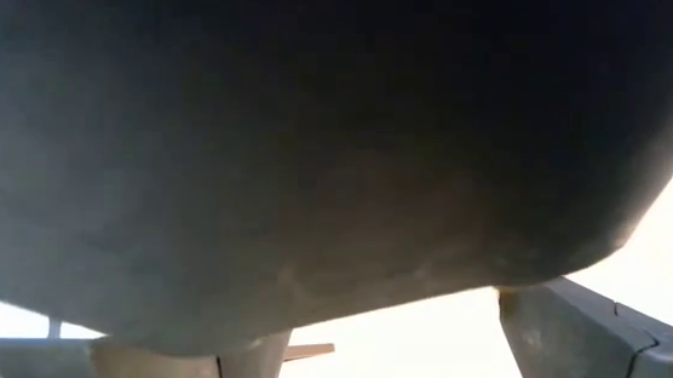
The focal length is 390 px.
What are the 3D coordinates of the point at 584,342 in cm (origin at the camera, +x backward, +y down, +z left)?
(-6.4, 2.6, -4.3)

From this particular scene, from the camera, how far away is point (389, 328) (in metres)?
0.42

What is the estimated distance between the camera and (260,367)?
0.08 m

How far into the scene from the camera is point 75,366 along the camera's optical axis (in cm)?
3.6

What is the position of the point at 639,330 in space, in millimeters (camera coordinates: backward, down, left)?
(-58, 22, -48)

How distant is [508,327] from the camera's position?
0.09 meters

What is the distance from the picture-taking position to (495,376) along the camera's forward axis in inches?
14.65

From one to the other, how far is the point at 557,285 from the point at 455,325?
0.36 meters

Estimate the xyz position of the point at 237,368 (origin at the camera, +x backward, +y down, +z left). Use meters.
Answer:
(-0.067, 0.031, 0.017)

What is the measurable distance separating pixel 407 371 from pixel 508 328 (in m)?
0.35

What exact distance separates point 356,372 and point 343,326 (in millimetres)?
50

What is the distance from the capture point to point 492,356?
379 mm

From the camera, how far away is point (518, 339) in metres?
0.09

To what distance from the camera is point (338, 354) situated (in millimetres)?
430

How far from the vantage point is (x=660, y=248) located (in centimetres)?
36.1

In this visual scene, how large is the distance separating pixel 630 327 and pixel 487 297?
36.9cm

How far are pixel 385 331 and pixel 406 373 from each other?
0.155 feet

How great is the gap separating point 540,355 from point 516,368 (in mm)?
351
